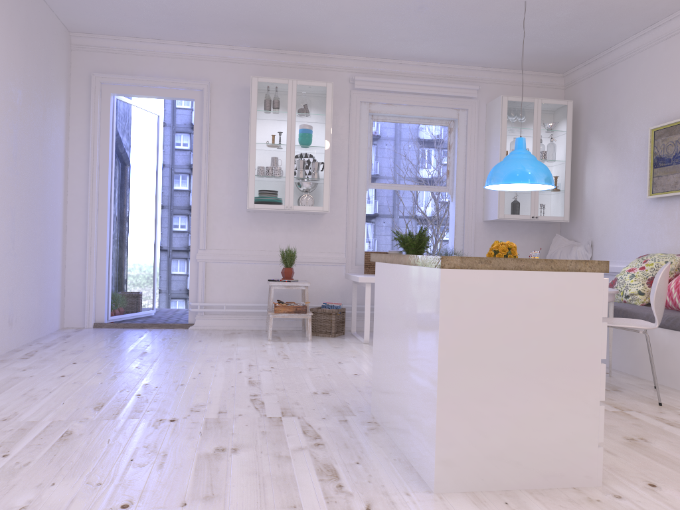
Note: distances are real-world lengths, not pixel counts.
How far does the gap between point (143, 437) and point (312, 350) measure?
2485mm

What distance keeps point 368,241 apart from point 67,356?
19.8 ft

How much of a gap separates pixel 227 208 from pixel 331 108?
1492mm

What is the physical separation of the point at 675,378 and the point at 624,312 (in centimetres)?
62

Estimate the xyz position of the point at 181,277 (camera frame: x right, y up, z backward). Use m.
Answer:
(-2.51, -0.35, -9.33)

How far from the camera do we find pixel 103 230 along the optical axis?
19.7 ft

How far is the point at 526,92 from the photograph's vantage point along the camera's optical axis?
668cm

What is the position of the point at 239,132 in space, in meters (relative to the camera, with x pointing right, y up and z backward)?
(-1.05, 1.28, -6.16)

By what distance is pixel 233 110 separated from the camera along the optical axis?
6151 mm

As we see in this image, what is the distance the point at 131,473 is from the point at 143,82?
474 cm

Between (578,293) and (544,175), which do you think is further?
(544,175)

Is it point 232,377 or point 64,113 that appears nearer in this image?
point 232,377

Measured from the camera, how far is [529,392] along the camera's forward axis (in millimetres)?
2144

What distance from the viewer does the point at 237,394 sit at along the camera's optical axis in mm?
3424

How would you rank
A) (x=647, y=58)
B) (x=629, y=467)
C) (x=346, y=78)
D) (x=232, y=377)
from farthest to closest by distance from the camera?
(x=346, y=78) → (x=647, y=58) → (x=232, y=377) → (x=629, y=467)

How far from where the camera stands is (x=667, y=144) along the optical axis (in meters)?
5.00

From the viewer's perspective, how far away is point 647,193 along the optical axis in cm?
523

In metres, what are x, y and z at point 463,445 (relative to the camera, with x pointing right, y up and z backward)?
(0.44, -0.68, -2.10)

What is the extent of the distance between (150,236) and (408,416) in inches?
205

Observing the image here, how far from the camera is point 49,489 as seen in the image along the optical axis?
202 cm

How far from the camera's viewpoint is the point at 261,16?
529cm

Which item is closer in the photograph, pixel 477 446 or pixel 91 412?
pixel 477 446

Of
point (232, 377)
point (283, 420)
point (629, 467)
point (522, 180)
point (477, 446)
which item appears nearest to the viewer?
point (477, 446)
